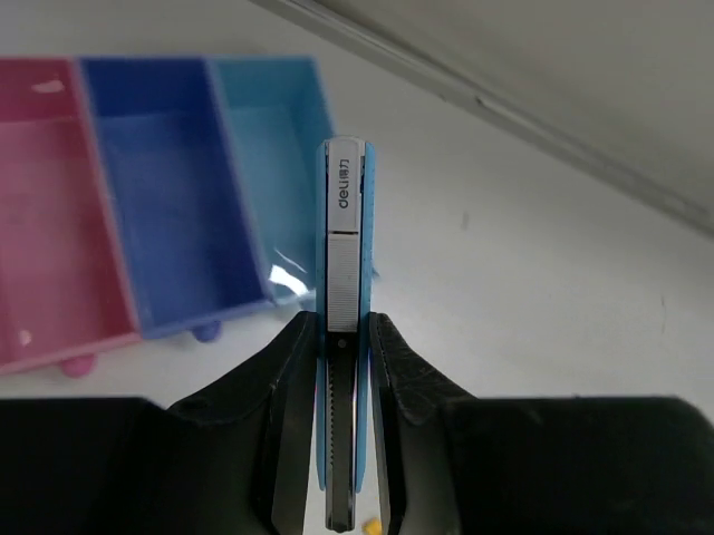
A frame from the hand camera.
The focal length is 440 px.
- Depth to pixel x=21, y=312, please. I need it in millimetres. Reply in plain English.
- Roughly 272 mm from the viewpoint.
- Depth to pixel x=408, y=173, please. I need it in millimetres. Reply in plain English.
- Roughly 411 mm from the viewpoint.
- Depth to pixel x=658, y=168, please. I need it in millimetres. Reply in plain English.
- Roughly 543 mm from the viewpoint.
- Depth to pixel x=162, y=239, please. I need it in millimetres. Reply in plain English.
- Roughly 312 mm from the viewpoint.
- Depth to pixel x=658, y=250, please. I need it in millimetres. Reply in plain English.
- Roughly 534 mm from the viewpoint.
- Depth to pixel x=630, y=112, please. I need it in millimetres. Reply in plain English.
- Roughly 459 mm from the viewpoint.
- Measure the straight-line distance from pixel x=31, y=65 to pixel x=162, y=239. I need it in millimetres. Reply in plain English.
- ~123 mm
